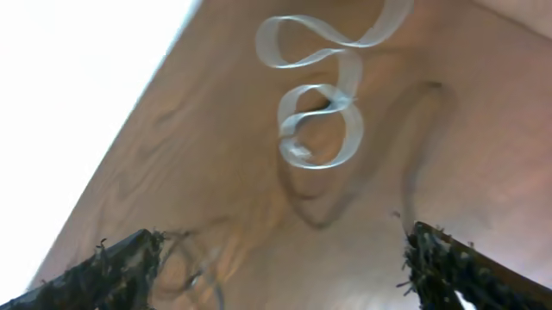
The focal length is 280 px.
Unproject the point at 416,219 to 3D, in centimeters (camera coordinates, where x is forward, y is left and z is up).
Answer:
(33.6, -17.2, -7.9)

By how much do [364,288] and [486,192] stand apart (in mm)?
183

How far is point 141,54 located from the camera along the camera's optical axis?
468mm

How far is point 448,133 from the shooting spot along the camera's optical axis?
1.070 feet

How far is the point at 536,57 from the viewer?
0.30 metres

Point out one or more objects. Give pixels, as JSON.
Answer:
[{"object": "white cable", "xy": [297, 154]}]

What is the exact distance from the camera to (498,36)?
1.020 ft

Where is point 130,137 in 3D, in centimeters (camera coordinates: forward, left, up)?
(53.5, 27.4, 3.2)

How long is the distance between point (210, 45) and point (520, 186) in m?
0.46

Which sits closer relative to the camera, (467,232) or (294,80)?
(467,232)

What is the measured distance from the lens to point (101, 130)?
511mm

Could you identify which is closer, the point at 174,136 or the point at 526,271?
the point at 526,271

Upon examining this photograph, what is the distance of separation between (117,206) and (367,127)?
1.580ft

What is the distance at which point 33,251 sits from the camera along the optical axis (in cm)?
59.4

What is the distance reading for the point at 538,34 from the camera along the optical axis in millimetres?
297

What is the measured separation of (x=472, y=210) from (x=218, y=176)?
0.34 m

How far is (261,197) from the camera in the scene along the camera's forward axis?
420 mm

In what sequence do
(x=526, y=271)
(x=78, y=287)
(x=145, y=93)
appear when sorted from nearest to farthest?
(x=78, y=287)
(x=526, y=271)
(x=145, y=93)
